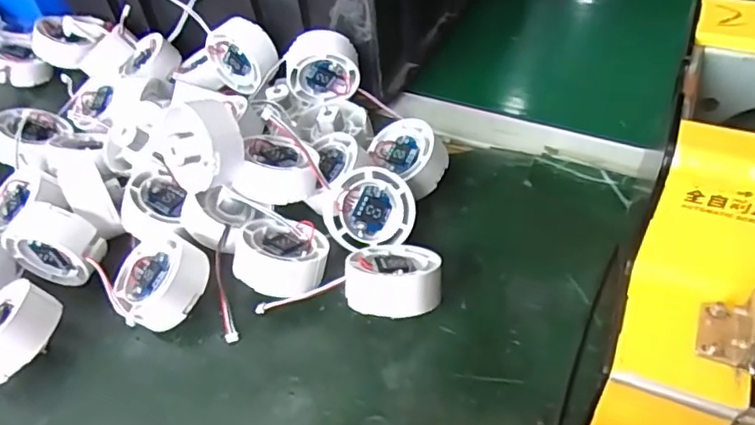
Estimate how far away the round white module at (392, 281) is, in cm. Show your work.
Edge pixels: (343, 278), (441, 278)
True size ≈ 5.6 cm
Size in the image = 441 - 343 = 98 px
Focal length ≈ 600 px
Distance = focal length · true size / size in the image = 600 · 5.6 / 98 = 34.3 cm
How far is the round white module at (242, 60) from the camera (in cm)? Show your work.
Edge pixels: (213, 30), (254, 92)
True size ≈ 5.9 cm
Size in the image = √((254 - 213)² + (92 - 30)²) = 74 px
Distance = focal length · true size / size in the image = 600 · 5.9 / 74 = 47.8 cm
